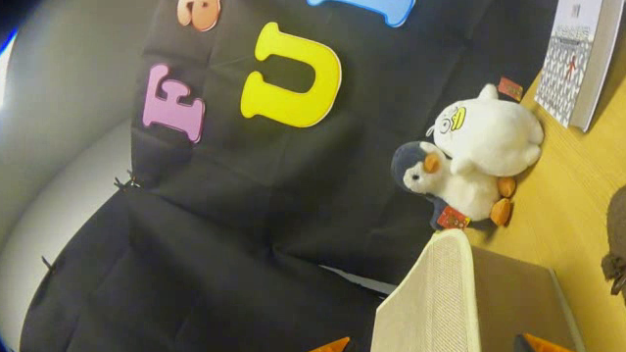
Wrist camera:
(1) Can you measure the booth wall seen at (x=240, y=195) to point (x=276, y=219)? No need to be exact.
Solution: 17 cm
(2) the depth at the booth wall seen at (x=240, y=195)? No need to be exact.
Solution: I'd say 116 cm.
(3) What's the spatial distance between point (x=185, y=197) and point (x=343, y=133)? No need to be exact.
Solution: They're about 73 cm apart.
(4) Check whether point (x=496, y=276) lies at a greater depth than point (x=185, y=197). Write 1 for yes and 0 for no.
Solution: 0
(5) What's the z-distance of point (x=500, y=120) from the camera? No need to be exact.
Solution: About 45 cm from the camera.
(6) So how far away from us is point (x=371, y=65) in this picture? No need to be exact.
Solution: 81 cm.
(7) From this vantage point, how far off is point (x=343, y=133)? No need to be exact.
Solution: It's roughly 93 cm from the lens.
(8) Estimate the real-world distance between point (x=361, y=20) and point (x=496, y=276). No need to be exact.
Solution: My estimate is 78 cm.
